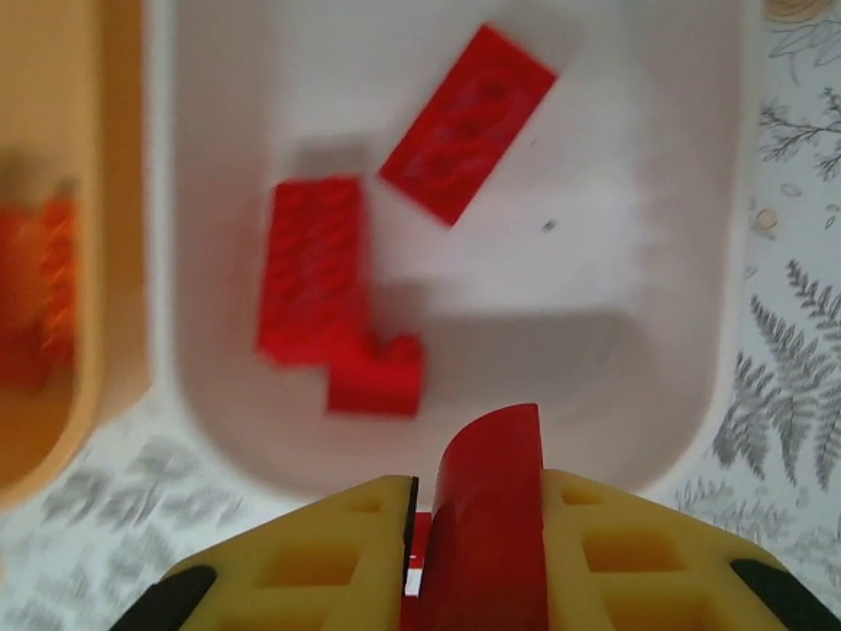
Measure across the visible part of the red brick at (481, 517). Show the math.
Actual size ≈ 1.5 cm
Opposite edges: (433, 517), (542, 517)
Apparent size = 542 - 433 = 109 px
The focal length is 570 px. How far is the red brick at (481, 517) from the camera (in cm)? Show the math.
Depth = focal length * actual size / apparent size = 570 * 1.5 / 109 = 7.8 cm
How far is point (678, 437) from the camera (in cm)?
16.3
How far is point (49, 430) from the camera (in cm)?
19.4
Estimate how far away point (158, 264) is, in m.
0.16
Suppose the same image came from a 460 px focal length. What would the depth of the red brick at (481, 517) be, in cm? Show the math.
Depth = focal length * actual size / apparent size = 460 * 1.5 / 109 = 6.3 cm
